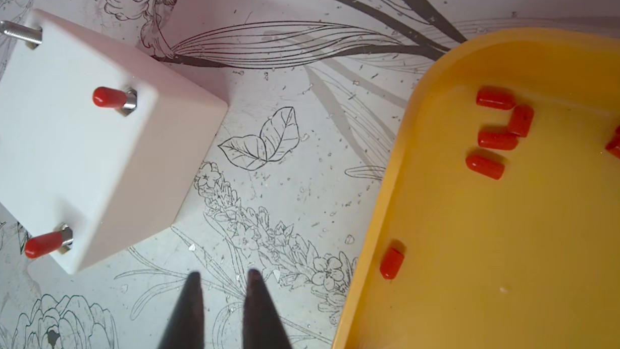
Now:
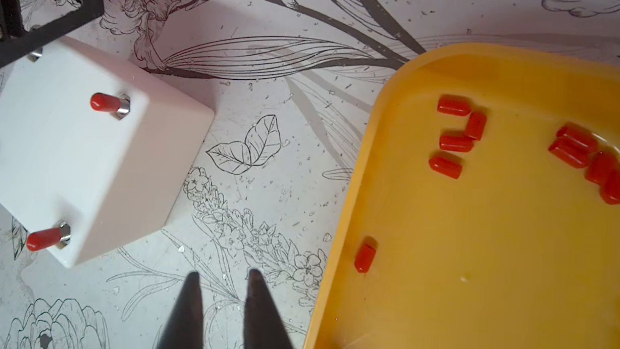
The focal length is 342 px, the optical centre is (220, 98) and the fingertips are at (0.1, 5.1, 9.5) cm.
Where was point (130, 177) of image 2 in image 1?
[137, 176]
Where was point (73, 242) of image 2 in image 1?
[76, 247]
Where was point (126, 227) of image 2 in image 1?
[134, 226]
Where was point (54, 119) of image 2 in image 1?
[55, 113]
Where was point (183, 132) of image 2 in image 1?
[194, 127]
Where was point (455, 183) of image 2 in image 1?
[495, 184]
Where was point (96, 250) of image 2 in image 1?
[101, 253]
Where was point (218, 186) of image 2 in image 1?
[231, 182]
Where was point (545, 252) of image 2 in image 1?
[598, 263]
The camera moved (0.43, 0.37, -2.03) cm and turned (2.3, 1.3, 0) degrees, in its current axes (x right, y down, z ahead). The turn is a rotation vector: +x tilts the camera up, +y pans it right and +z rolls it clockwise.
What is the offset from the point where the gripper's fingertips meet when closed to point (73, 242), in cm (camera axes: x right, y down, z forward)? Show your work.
In image 1: (76, 247)
Lens distortion: small
Without the rotation = (76, 247) rotated by (-2.3, -1.3, 0) degrees = (64, 265)
Disparity in y = 265 − 242 = 23 px
Pixels from centre = 265 − 98 = 167 px
Depth = (focal length × move down − pixels from centre × move ahead) / disparity = (342 × 0.37 − 167 × (-2.03)) / 23 = (126.54 − (-339.01)) / 23 = 465.55 / 23 = 20.2 cm
Right of the camera ≈ -8.7 cm
Down from the camera ≈ 8.0 cm
Offset = (right, down, depth) − fingertips = (-8.7, 8.0, 20.2) − (0.1, 5.1, 9.5) = (-8.8, 2.9, 10.7) cm
Between the fingers? no
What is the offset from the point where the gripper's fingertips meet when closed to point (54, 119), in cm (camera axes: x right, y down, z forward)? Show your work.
In image 1: (55, 113)
Lens distortion: small
Without the rotation = (55, 113) rotated by (-2.3, -1.3, 0) degrees = (45, 127)
Disparity in x = 45 − 54 = -9 px, too small to triangulate
Estimated depth ≈ 21.5 cm
Right of the camera = (x − centre x) × depth / focal length = (54 − 220) × 21.5 / 342 = -10.4 cm
Down from the camera = (y − centre y) × depth / focal length = (119 − 98) × 21.5 / 342 = 1.3 cm
Offset = (right, down, depth) − fingertips = (-10.4, 1.3, 21.5) − (0.1, 5.1, 9.5) = (-10.5, -3.8, 12.0) cm
Between the fingers? no
